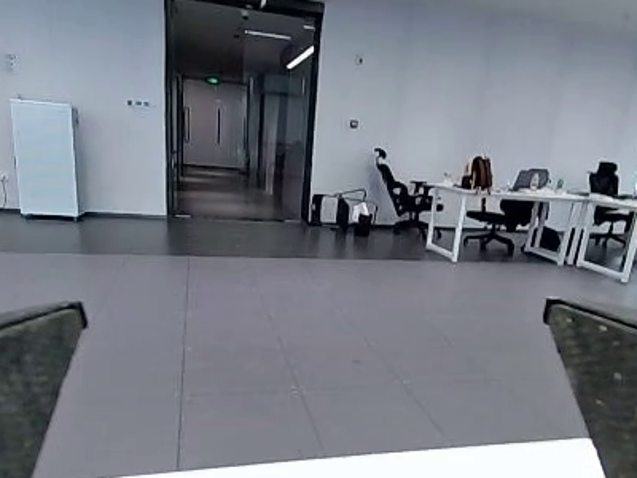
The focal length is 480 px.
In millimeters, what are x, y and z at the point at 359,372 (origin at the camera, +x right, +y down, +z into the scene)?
(171, 564, 1986)

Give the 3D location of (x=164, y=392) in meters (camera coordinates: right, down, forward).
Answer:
(-0.551, 0.552, 1.707)

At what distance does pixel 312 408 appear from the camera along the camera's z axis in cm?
168.8

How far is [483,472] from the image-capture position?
411 millimetres

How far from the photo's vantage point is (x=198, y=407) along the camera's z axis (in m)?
1.64

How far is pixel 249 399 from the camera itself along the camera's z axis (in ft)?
5.62

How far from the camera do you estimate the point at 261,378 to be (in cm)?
187.5

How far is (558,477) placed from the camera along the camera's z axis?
0.41 metres

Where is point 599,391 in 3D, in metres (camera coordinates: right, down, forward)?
(0.049, 0.027, 0.080)

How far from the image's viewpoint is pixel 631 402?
0.07m

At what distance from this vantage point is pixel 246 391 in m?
1.76

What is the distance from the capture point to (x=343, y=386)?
1848mm
